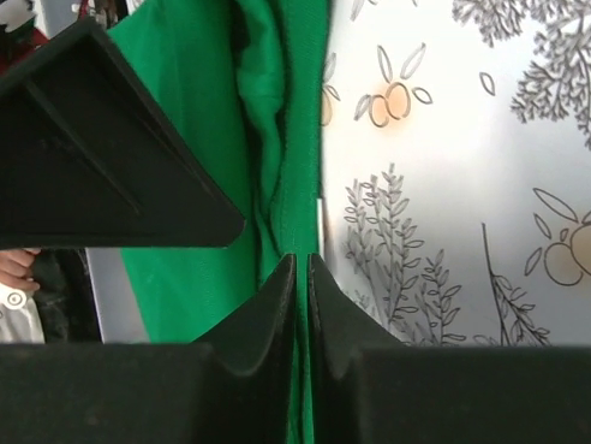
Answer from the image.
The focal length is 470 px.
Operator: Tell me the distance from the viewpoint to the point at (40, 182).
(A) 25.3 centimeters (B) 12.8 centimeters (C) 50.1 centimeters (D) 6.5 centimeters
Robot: (B)
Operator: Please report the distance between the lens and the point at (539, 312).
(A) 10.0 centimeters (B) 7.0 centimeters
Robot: (A)
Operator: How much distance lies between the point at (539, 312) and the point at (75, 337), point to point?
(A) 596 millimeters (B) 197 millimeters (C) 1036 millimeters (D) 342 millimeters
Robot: (C)
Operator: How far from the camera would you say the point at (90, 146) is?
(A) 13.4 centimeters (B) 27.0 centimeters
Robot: (A)
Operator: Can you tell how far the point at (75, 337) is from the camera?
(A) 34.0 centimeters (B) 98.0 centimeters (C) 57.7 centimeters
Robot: (B)
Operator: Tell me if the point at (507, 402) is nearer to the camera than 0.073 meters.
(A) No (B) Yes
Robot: (B)
